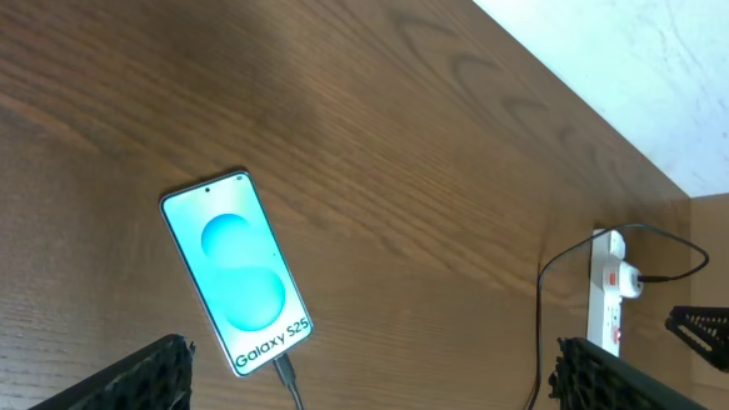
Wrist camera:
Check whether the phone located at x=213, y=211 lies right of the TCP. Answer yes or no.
No.

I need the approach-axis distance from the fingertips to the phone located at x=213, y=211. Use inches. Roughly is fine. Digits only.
8

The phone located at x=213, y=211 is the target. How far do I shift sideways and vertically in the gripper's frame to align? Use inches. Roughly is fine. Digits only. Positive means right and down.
[-5, 2]

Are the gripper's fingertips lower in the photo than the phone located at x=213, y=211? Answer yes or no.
Yes.

